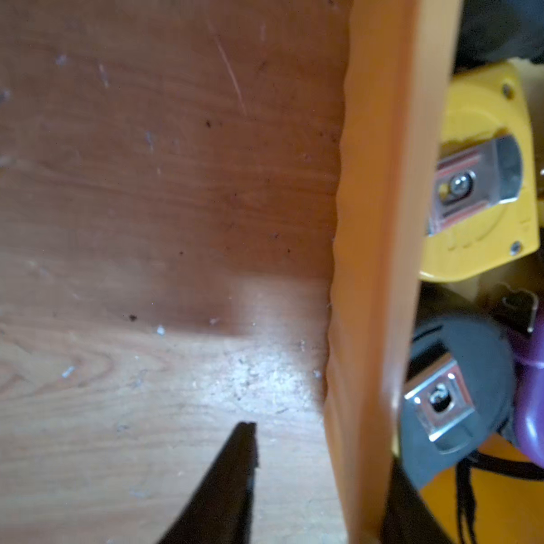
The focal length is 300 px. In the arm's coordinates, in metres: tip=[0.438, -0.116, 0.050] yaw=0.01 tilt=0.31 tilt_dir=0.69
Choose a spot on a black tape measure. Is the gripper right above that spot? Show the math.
Black tape measure: at (454, 368)
Where the gripper would land: (279, 374)
Error right in the image ≈ 0.049 m
Error up in the image ≈ 0.020 m
Image right, in the arm's axes = (cos(yaw), sin(yaw)) = (cos(0.01), sin(0.01)) = (1.000, 0.010)
Image up, in the arm's axes = (-sin(yaw), cos(yaw)) = (-0.010, 1.000)
Move = error right × image right + error up × image up = 0.049 × (1.000, 0.010) + 0.020 × (-0.010, 1.000) = (0.049, 0.020) m
Goal = tip + move = (0.438, -0.116) + (0.049, 0.020) = (0.487, -0.096) m
Distance to move = √(0.049² + 0.020²) = 0.053 m
Lined up (within 0.02 m)? 0.053 ≥ 0.02, so no
